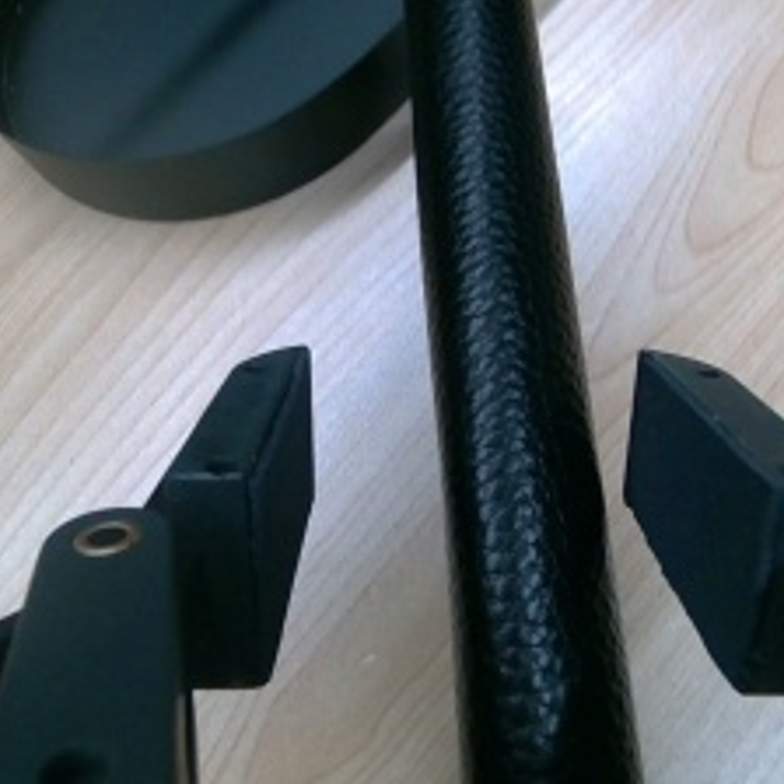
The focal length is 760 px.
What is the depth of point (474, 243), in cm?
10.5
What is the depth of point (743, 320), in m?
0.19
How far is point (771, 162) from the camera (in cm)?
20.1
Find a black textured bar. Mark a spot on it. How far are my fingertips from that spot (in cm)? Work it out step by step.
Where the fingertips would meet: pixel (468, 408), depth ≈ 11.2 cm
Black textured bar: pixel (540, 666), depth ≈ 8.2 cm
Forward = object depth − fingertip depth = 8.2 − 11.2 = -3.0 cm
Right of the fingertips ≈ 0.5 cm
Down from the fingertips ≈ 2.6 cm
Total distance = √(forward² + right² + down²) = √((-3.0)² + 0.5² + 2.6²) = 4.0 cm
